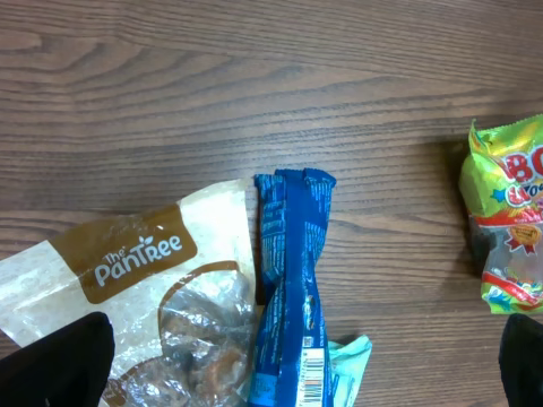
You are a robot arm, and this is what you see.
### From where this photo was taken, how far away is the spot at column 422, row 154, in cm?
The spot at column 422, row 154 sits about 31.0 cm away.

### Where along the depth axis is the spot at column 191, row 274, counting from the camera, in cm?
Around 24.2 cm.

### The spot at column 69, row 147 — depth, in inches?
The depth is 10.6 in.

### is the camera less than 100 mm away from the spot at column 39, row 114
No

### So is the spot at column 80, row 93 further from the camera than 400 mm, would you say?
No

